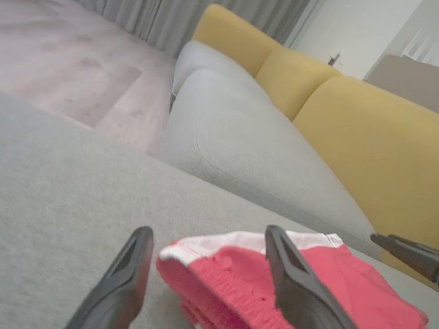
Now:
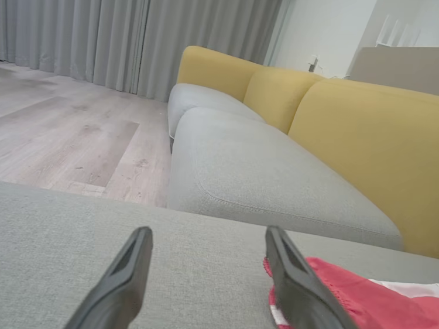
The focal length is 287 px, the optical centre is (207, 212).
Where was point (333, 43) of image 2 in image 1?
[359, 42]
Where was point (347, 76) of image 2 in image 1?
[366, 79]
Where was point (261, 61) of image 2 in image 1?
[283, 41]
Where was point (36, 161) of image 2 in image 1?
[24, 81]
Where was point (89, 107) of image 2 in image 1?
[93, 40]
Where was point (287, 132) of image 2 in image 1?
[292, 119]
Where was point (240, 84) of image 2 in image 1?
[256, 59]
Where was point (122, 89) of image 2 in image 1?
[131, 31]
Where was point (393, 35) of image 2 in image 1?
[420, 50]
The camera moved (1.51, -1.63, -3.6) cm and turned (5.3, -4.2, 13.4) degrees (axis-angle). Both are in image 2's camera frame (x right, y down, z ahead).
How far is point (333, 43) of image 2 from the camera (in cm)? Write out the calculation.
In image 1: (359, 42)
Lens distortion: too large to triangulate
Depth by eye ≈ 194.8 cm
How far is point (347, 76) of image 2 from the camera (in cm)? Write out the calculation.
In image 1: (366, 79)
Lens distortion: small
Without the rotation = (366, 79) rotated by (-5.3, 4.2, -13.4) degrees = (354, 70)
Shift in x = 354 − 347 = 7 px, too small to triangulate
Depth by eye ≈ 173.3 cm
